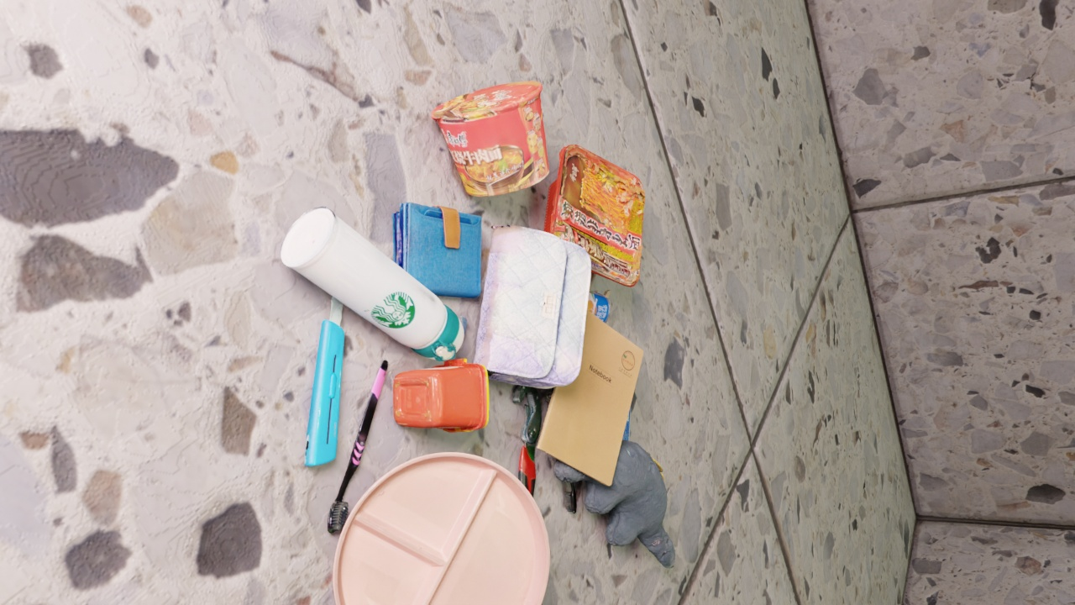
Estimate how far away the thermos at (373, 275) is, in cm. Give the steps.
Edge pixels: (291, 226), (463, 343)
Real size across the line of sight ≈ 21.4 cm
Size in the image = √((463 − 291)² + (343 − 226)²) = 208 px
Focal length ≈ 770 px
Distance from the camera = focal length × real size / size in the image = 770 × 21.4 / 208 = 79.2 cm
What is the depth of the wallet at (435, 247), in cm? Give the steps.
Edge pixels: (436, 206), (436, 295)
Real size across the line of sight ≈ 10.4 cm
Size in the image = 295 − 206 = 89 px
Distance from the camera = focal length × real size / size in the image = 770 × 10.4 / 89 = 90.0 cm
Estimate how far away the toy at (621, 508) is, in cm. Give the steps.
Edge pixels: (555, 461), (673, 565)
Real size across the line of sight ≈ 23.6 cm
Size in the image = √((673 − 555)² + (565 − 461)²) = 157 px
Distance from the camera = focal length × real size / size in the image = 770 × 23.6 / 157 = 115.7 cm
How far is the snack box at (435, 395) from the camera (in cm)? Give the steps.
Edge pixels: (392, 395), (489, 395)
Real size across the line of sight ≈ 10.7 cm
Size in the image = 489 − 392 = 97 px
Distance from the camera = focal length × real size / size in the image = 770 × 10.7 / 97 = 84.9 cm
